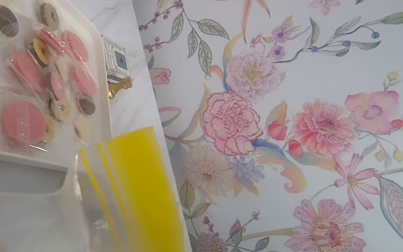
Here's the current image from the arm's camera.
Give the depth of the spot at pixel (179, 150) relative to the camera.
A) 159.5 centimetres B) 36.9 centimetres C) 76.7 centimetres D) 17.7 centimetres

C

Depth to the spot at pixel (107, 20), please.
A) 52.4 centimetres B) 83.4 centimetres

A

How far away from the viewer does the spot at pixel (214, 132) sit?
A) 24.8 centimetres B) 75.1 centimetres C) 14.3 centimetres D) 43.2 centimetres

B

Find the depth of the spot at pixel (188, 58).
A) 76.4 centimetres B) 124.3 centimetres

A

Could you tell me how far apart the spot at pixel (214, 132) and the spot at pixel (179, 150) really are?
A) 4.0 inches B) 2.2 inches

A

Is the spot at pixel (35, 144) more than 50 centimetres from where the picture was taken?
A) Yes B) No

B

